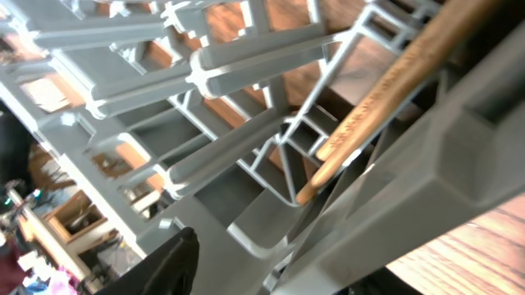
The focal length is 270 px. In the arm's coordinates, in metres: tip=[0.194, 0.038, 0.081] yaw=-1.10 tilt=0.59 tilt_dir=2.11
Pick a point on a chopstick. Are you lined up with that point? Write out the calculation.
Chopstick: pixel (385, 90)
Where the gripper would land: (325, 168)
Offset right in the picture ~ 0.020 m
Offset up in the picture ~ 0.045 m
Picture right, in the arm's axes = (cos(yaw), sin(yaw)) = (cos(-1.10), sin(-1.10)) = (0.454, -0.891)
Picture up, in the arm's axes = (-sin(yaw), cos(yaw)) = (0.891, 0.454)
Move = offset right * picture right + offset up * picture up = 0.020 * (0.454, -0.891) + 0.045 * (0.891, 0.454) = (0.049, 0.003) m
Goal = tip + move = (0.194, 0.038) + (0.049, 0.003) = (0.243, 0.041) m
Distance to move = sqrt(0.049**2 + 0.003**2) = 0.049 m
Lined up (within 0.02 m)? 0.049 >= 0.02, so no
